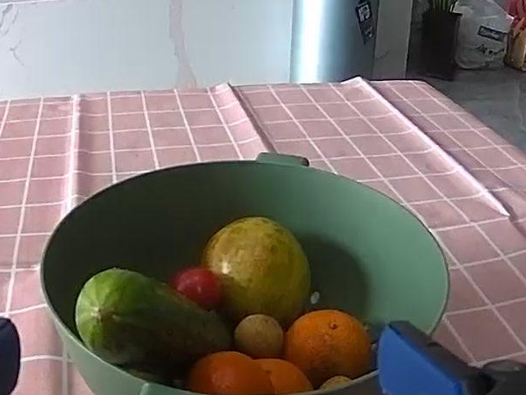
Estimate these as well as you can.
Prompt: quick one: does the green cucumber seen at (x=147, y=326) move right or left to get to the yellow-green mango seen at (x=256, y=270)?
Response: right

Prompt: In the camera view, which way is the green bowl seen at (x=410, y=283) from the yellow-green mango seen at (x=256, y=270): left or right?
Response: right

Prompt: Toward the yellow-green mango seen at (x=256, y=270): does the green cucumber seen at (x=147, y=326) go closer to the camera or farther from the camera?
Response: farther

Prompt: width of the yellow-green mango seen at (x=256, y=270) less than 2 cm?
Response: no

